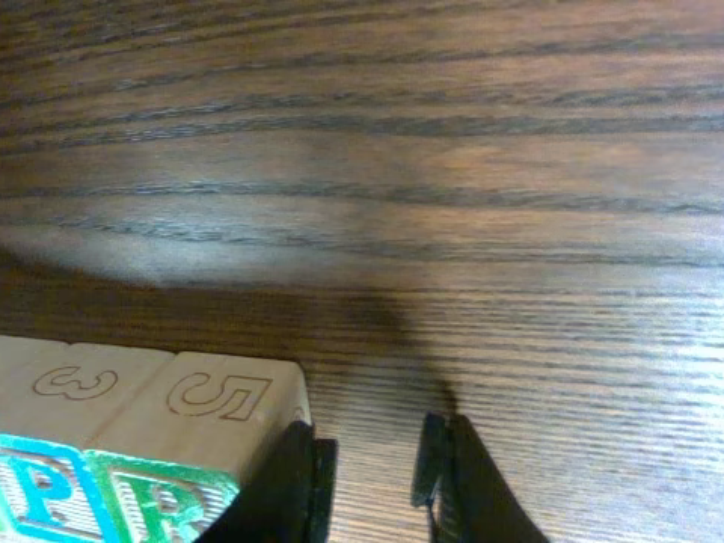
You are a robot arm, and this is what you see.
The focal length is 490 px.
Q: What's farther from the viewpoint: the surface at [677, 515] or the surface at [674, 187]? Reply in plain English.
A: The surface at [677, 515] is the farther one.
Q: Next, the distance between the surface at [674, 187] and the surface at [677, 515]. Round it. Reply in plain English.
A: Just about 7 centimetres.
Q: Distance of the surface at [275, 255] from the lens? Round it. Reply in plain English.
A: It's about 9 centimetres away.
